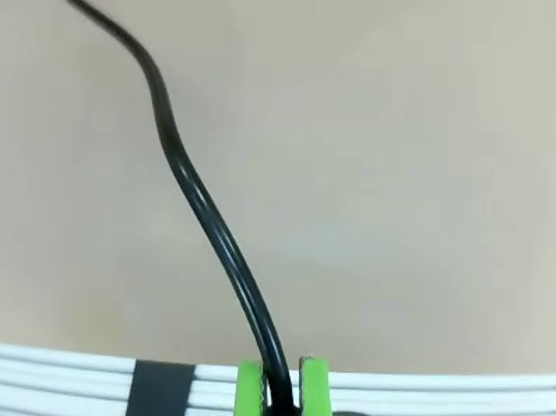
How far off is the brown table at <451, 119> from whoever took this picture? 13.8 inches
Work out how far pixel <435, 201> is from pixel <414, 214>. 0.7 inches
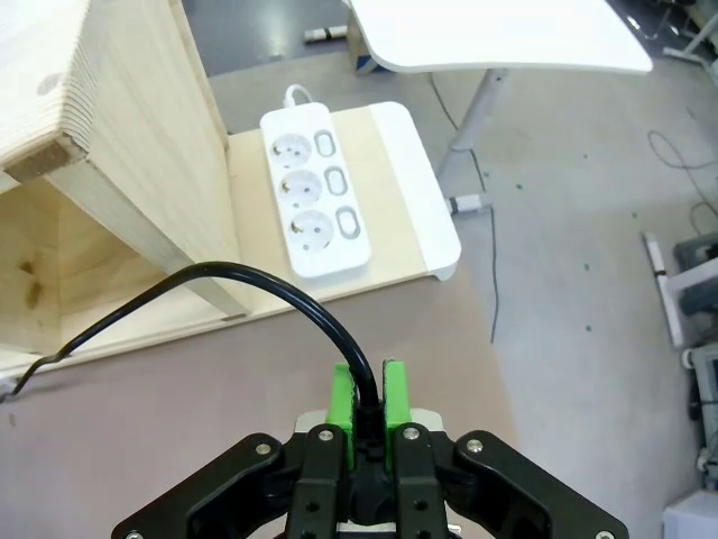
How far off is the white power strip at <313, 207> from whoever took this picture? 13.7 inches
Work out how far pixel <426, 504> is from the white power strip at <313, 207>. 11.6 inches
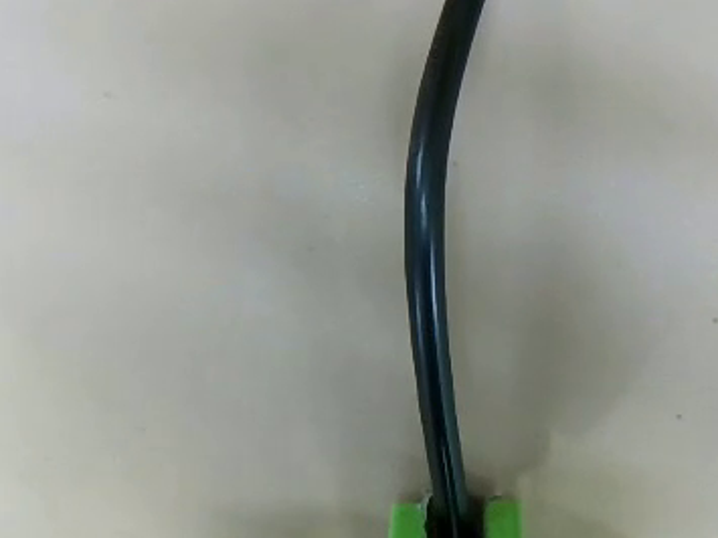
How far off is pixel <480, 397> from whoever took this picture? 5.9 inches
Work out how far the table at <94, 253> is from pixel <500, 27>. 3.9 inches
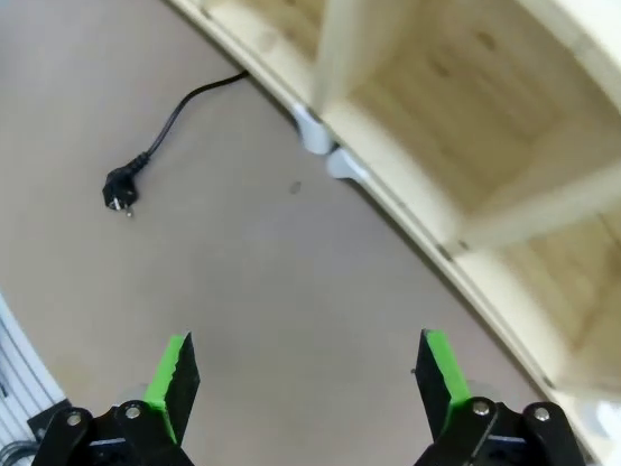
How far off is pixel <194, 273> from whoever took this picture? 16.4 inches
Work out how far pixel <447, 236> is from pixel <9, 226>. 19.7 inches
